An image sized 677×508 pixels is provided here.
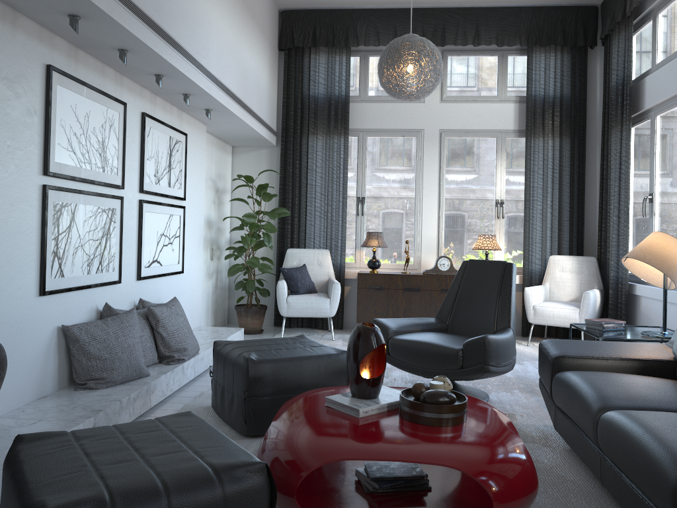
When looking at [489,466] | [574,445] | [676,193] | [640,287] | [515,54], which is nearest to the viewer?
[489,466]

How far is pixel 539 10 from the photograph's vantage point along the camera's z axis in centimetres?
580

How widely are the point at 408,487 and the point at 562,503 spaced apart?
54 cm

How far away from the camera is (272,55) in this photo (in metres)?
5.88

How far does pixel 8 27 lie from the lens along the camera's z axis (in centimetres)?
248

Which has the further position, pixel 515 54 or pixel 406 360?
pixel 515 54

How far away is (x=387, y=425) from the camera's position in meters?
2.00

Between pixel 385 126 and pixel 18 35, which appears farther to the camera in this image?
pixel 385 126

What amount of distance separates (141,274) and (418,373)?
1867 mm

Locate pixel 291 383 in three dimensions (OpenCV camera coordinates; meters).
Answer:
(-0.23, 0.73, 2.79)

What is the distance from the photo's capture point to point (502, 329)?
353 centimetres

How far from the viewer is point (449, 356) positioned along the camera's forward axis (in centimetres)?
319

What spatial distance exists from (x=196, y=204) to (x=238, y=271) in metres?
0.84

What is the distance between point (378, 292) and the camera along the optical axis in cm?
559

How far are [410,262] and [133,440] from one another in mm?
4673

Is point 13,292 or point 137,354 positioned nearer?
point 13,292

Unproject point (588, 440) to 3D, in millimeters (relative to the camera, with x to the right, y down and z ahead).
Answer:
(994, 835, 2333)

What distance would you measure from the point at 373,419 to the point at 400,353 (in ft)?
4.51

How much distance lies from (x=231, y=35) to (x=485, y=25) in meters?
2.76

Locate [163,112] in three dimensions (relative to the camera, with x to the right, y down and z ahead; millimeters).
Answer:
(-1238, -838, 4149)

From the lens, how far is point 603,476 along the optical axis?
7.02 ft

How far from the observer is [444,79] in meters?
6.05

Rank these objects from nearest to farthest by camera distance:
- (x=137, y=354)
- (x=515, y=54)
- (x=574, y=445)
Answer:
(x=574, y=445) → (x=137, y=354) → (x=515, y=54)
